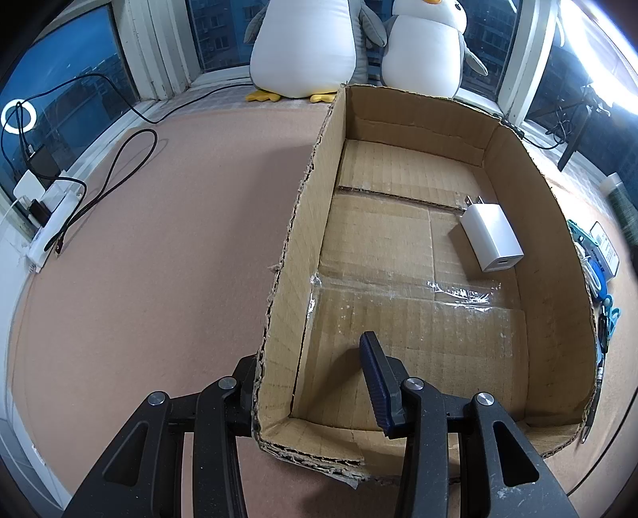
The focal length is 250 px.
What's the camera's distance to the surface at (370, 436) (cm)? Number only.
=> 9.9
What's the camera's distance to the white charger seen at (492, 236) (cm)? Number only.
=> 15.3
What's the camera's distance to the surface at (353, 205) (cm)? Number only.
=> 19.6
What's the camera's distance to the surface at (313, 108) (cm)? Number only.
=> 31.2
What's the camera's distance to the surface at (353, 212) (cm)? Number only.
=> 19.2
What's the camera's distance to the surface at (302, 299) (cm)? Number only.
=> 13.2
